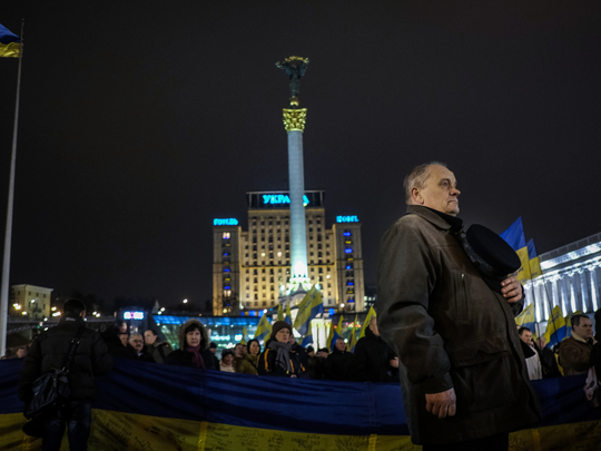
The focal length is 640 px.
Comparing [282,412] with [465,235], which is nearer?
[465,235]

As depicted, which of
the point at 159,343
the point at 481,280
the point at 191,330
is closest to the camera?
the point at 481,280

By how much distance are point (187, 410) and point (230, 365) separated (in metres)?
7.13

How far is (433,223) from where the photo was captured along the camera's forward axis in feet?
12.0

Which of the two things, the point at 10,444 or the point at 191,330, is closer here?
the point at 10,444

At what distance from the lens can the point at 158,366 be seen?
7775 millimetres

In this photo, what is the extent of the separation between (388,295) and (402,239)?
1.11ft

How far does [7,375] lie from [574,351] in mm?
7111

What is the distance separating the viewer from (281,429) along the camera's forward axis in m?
7.33

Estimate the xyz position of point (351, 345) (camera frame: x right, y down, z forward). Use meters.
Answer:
(1.85, 4.40, 23.34)

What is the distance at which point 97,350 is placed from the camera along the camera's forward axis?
22.3 ft

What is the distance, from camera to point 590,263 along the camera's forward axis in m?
80.6

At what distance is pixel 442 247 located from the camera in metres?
3.56

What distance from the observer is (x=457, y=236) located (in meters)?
3.71

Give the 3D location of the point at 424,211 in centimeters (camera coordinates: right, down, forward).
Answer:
(73, -8, 376)

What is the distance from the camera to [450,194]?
12.8ft

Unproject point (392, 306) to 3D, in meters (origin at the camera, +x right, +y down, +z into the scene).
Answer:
(0.48, 0.43, 3.34)

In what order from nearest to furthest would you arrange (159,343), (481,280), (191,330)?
(481,280)
(191,330)
(159,343)

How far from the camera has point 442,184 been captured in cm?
390

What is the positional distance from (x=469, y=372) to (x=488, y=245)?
0.67 m

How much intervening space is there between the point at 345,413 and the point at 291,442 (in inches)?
27.8

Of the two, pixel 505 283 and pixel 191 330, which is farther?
pixel 191 330

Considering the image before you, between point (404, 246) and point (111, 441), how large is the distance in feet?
18.1
